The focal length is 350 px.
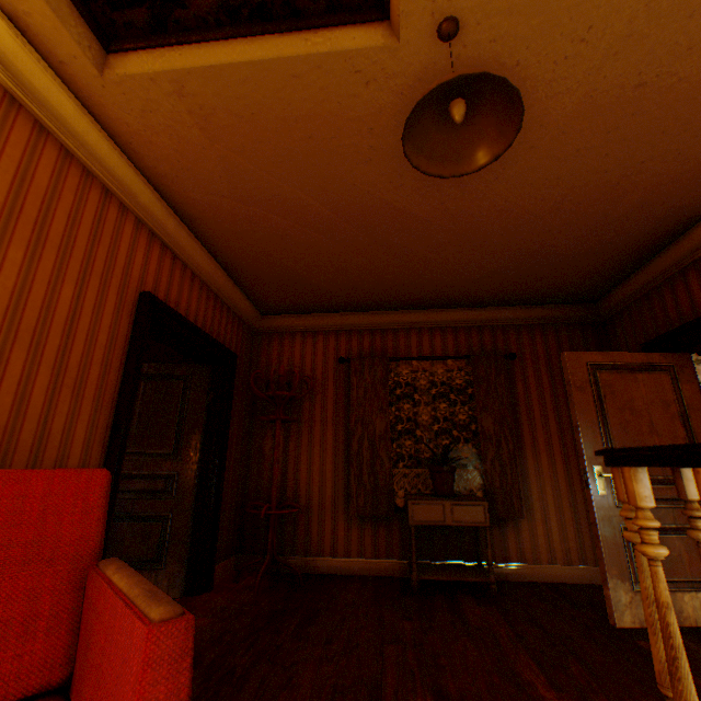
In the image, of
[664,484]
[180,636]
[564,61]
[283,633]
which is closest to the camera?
[180,636]

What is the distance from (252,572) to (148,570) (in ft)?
3.78

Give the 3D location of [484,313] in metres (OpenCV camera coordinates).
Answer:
(1.79, -0.49, 4.68)

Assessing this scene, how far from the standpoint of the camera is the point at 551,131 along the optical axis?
222 cm

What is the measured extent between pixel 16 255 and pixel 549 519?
16.7 feet

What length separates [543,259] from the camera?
141 inches

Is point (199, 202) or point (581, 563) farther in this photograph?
point (581, 563)

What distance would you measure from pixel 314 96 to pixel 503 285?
9.81 ft

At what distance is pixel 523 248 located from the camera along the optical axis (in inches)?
134

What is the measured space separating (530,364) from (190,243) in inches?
164

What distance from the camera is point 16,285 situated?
178 cm

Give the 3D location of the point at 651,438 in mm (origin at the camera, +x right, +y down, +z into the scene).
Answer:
(2728, 800, 3180)

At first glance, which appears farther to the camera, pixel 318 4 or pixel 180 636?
pixel 318 4

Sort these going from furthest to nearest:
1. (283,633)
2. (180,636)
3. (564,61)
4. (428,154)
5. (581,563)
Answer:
(581,563)
(283,633)
(564,61)
(428,154)
(180,636)

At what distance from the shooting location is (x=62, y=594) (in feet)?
3.79

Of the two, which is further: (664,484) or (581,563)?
(581,563)

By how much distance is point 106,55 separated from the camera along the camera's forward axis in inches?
74.7

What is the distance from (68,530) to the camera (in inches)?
49.1

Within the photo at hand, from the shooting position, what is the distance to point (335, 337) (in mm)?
4887

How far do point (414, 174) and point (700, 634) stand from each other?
4.01 m

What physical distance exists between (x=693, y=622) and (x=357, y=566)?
2919 mm

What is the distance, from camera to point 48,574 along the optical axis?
1158 mm

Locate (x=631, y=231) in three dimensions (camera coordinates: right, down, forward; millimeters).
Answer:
(2535, -1072, 3162)
